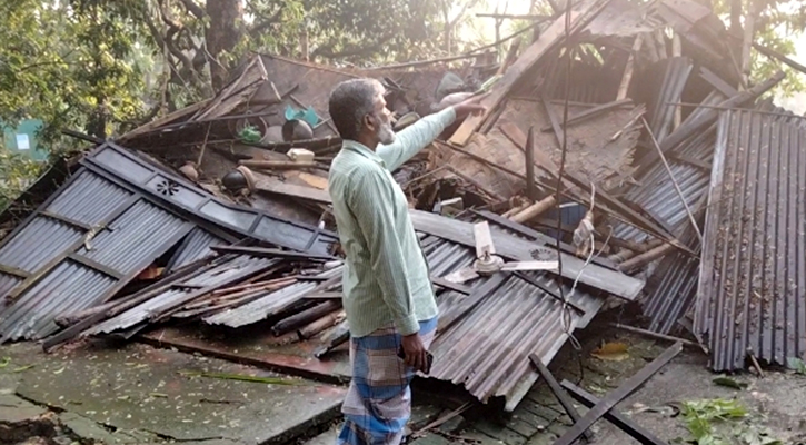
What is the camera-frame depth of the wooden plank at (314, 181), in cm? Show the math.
Opposite edges: (298, 176), (328, 185)
True size across the line of sight: about 39.6 cm
Size in the image = sqrt((328 - 298)^2 + (185 - 176)^2) = 31 px
Focal length: about 630 px
Depth = focal length * true size / size in the image = 630 * 39.6 / 31 = 804.8 cm
